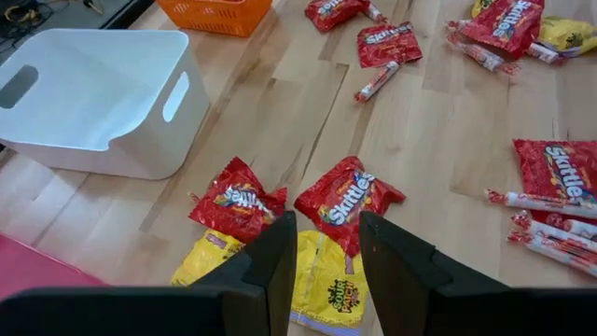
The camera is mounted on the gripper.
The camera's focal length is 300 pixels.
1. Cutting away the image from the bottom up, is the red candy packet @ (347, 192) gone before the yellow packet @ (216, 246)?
no
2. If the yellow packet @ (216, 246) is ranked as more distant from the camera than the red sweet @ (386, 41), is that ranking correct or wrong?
wrong
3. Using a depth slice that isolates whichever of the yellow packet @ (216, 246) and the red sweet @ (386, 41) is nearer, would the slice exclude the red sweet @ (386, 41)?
yes
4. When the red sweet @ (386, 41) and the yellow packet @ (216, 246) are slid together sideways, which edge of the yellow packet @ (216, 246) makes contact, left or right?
right
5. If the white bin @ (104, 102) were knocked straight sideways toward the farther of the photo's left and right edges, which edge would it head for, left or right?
right
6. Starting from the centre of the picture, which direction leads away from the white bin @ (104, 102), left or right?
right
